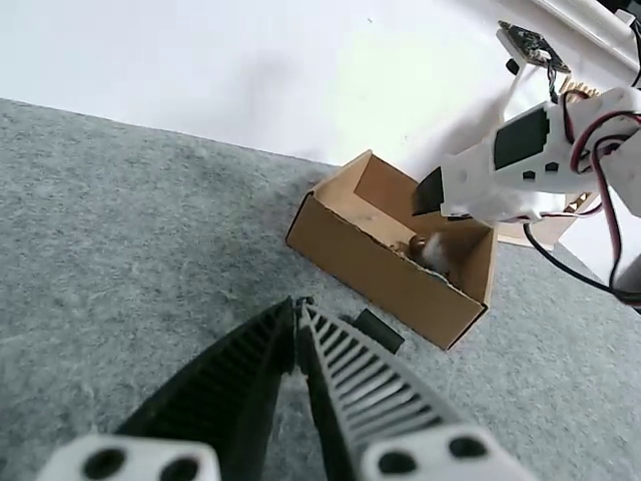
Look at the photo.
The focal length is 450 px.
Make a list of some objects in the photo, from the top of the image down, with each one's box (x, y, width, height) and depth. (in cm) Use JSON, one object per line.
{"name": "cardboard box", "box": [286, 151, 211, 199], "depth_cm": 33.5}
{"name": "brown round object", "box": [409, 234, 19, 26], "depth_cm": 41.8}

